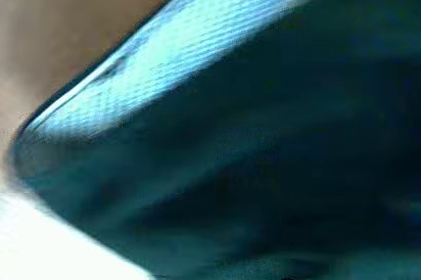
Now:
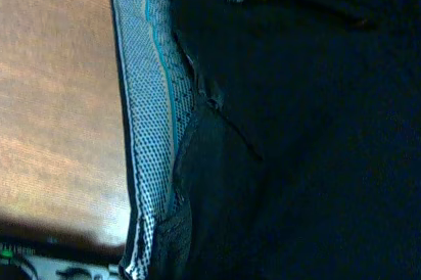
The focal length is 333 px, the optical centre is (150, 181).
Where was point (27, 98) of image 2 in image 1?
out of view
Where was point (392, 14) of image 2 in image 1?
out of view
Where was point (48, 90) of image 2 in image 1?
out of view
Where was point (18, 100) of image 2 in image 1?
out of view
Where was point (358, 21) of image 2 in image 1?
out of view
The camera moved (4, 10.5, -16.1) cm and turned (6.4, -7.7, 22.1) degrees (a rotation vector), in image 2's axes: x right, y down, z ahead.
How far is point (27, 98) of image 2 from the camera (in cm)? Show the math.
Match in image 1: out of view, so can't triangulate
Estimated depth ≈ 26.2 cm
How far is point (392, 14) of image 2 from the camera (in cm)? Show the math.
Match in image 1: out of view, so can't triangulate
Estimated depth ≈ 27.5 cm
